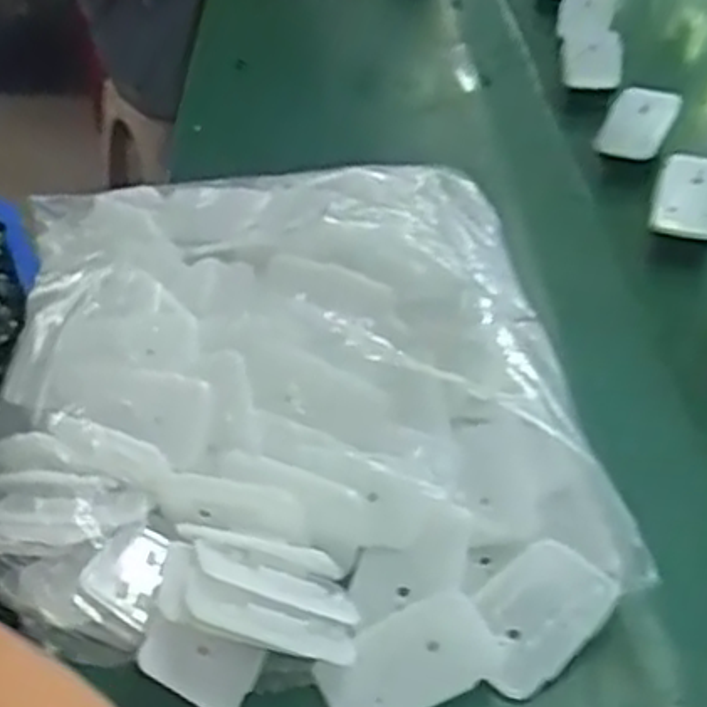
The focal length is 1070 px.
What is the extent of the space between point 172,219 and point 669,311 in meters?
0.299

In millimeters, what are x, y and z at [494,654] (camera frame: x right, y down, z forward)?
(55, 116, 408)

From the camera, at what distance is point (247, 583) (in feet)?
1.349

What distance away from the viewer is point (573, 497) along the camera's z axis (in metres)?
0.456

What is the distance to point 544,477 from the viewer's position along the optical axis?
46.6cm

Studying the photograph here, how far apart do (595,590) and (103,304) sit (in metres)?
0.264

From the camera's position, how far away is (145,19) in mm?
1270

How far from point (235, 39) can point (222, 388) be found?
68.7 cm

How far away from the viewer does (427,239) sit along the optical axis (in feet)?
1.797

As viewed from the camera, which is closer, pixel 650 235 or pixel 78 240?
pixel 78 240

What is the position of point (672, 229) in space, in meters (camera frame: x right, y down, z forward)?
(0.190, -0.073, 0.655)

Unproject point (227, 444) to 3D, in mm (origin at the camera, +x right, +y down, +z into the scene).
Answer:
(-57, 41, 482)

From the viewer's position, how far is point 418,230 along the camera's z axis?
0.560 meters

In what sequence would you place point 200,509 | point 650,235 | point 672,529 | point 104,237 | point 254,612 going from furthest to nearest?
point 650,235 > point 104,237 > point 672,529 > point 200,509 > point 254,612

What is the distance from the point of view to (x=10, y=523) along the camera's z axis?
439 millimetres

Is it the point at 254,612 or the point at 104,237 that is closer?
the point at 254,612

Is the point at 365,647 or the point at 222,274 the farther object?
the point at 222,274

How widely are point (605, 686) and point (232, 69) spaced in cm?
77.9

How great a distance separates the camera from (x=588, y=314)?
74.7 cm

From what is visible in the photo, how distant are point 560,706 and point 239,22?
850mm

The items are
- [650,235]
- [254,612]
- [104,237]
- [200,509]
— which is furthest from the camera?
[650,235]

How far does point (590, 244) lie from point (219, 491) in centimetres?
38.6

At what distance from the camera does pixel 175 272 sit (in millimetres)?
552
